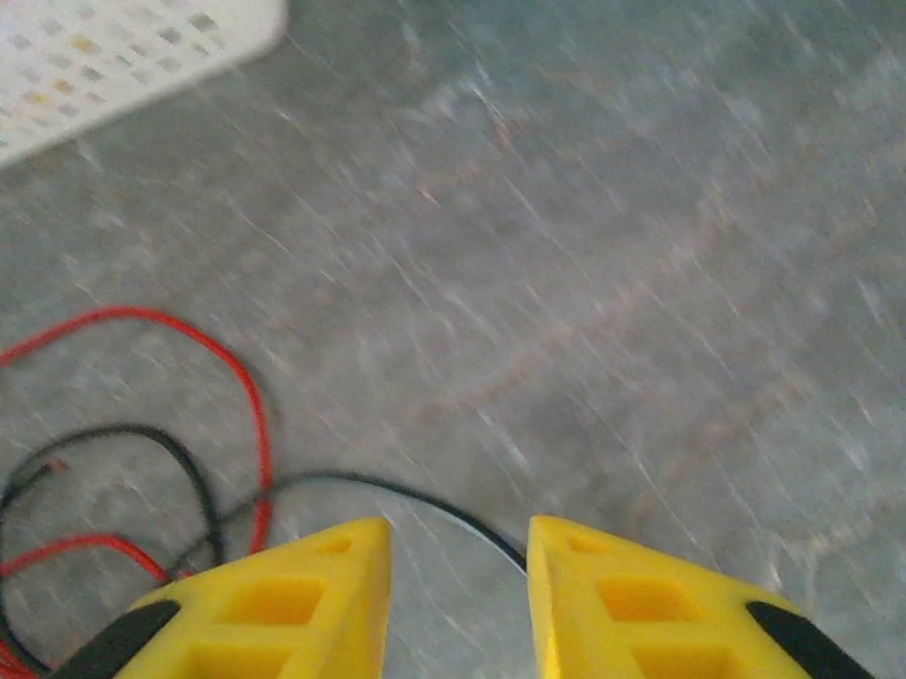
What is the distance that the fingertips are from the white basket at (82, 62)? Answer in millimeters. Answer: about 185 millimeters
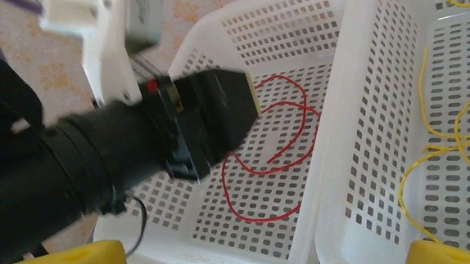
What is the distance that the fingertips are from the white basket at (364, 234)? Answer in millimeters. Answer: about 158 millimeters
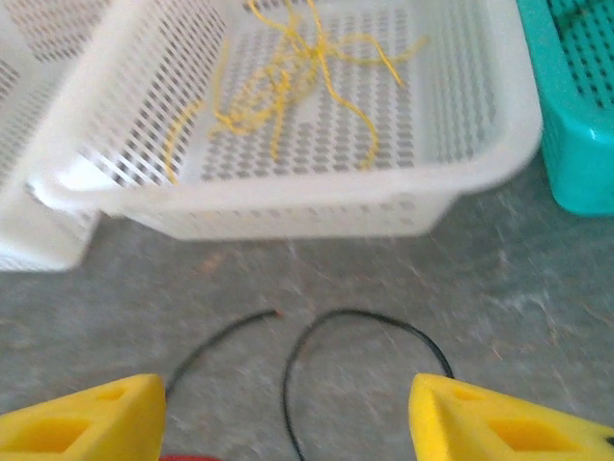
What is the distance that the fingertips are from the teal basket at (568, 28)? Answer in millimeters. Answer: about 387 millimeters
